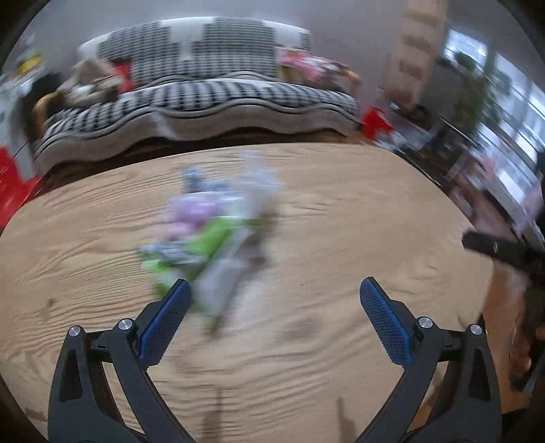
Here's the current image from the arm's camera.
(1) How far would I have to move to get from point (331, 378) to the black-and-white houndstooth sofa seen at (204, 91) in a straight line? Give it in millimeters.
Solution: Roughly 936 mm in a straight line.
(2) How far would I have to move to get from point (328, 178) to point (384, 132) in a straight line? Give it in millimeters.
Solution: Roughly 2101 mm in a straight line.
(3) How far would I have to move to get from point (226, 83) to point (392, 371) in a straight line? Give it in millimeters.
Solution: Roughly 1081 mm in a straight line.
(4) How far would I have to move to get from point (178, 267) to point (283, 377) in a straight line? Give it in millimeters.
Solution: Roughly 141 mm in a straight line.
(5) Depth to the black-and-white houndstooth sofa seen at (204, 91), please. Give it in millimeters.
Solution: It's 704 mm away.
